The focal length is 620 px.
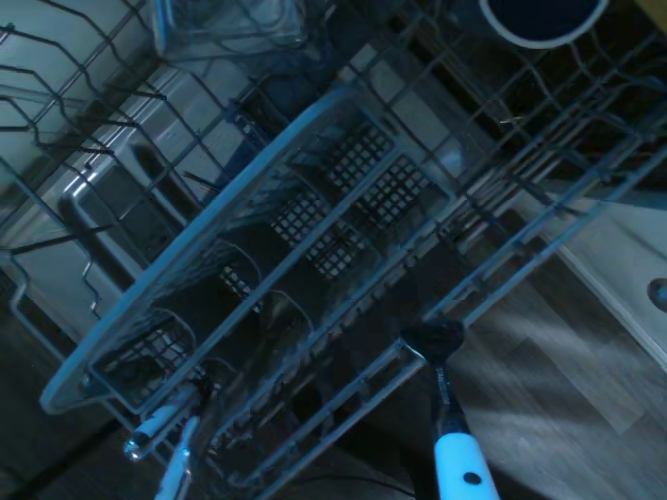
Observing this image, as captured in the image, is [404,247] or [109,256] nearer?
[404,247]

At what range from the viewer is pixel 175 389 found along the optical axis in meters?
0.403

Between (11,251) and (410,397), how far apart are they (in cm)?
89.9

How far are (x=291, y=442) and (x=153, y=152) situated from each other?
0.578m

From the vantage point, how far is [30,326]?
0.387 m

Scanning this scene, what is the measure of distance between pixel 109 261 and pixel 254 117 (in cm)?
46.3

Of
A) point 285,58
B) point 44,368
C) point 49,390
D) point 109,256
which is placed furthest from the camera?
point 44,368

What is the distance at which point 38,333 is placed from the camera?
38.8cm

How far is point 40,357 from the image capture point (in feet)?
3.963

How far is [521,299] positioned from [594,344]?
0.156m

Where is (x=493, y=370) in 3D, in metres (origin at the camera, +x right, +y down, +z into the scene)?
(0.285, 0.221, 1.184)

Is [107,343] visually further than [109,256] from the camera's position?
No

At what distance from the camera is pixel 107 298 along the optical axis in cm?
87.8

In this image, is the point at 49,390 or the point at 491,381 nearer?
the point at 49,390

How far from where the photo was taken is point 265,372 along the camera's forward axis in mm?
405

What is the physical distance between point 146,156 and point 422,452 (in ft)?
2.407

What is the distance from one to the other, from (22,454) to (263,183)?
1.182 metres

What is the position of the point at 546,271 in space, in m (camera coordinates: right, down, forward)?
(0.373, 0.033, 1.147)

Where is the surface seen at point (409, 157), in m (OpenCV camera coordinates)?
(0.038, -0.055, 0.355)

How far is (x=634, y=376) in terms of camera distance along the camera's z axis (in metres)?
1.159

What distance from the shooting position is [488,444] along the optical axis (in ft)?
3.956

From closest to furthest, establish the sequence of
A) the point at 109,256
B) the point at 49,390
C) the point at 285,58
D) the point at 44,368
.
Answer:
the point at 49,390 → the point at 285,58 → the point at 109,256 → the point at 44,368

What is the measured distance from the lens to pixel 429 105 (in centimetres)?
78.1
